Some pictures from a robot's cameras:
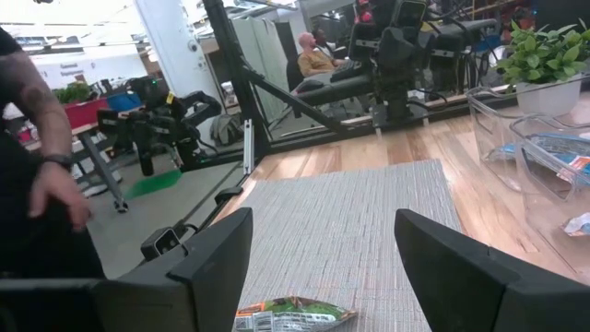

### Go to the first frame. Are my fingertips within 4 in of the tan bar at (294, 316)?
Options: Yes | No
No

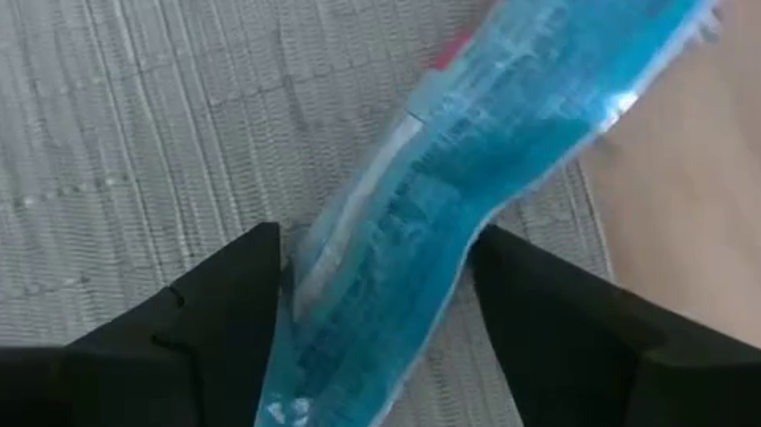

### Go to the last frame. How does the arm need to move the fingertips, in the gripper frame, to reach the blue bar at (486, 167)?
right: 0.8 in, up: 0.7 in, back: 0.2 in

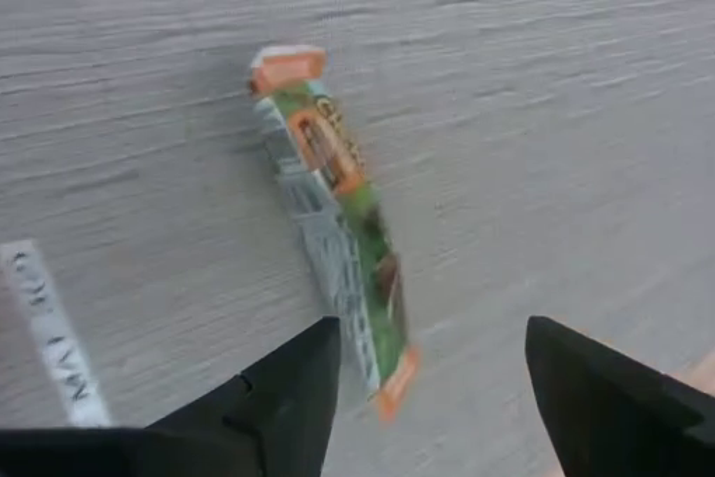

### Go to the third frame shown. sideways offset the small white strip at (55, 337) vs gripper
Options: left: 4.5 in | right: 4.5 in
left: 4.5 in

